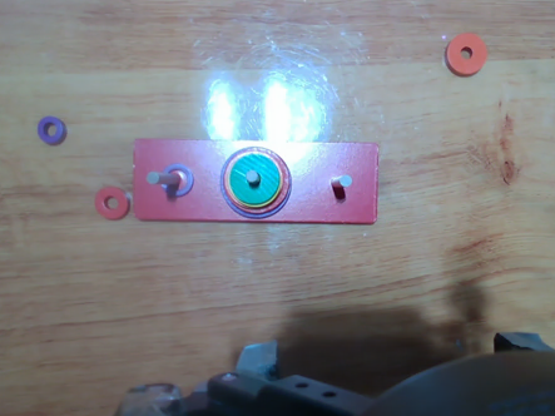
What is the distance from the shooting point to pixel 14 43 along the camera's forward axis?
16.83 inches

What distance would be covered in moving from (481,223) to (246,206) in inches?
7.03

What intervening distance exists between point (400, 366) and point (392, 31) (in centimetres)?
25.0

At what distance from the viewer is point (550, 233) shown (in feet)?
1.386

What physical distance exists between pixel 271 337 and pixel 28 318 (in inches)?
7.22

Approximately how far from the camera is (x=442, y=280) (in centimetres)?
42.4

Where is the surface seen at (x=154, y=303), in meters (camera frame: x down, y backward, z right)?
(0.072, -0.428, -0.093)

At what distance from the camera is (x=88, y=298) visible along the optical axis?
1.406ft

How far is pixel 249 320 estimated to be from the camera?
1.400 ft

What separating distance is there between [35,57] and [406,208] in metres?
0.298

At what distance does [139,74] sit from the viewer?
0.426 m

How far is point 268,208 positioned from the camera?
0.401m

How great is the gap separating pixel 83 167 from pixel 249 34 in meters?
0.159

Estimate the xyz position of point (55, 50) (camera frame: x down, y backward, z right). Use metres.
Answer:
(-0.117, -0.427, -0.164)

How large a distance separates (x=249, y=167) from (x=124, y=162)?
4.23 inches

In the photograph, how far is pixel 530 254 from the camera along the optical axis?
1.387ft

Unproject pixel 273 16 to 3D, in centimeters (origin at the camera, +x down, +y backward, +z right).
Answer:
(-14.2, -42.4, -0.3)

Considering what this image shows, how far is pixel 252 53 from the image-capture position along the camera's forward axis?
1.393 ft
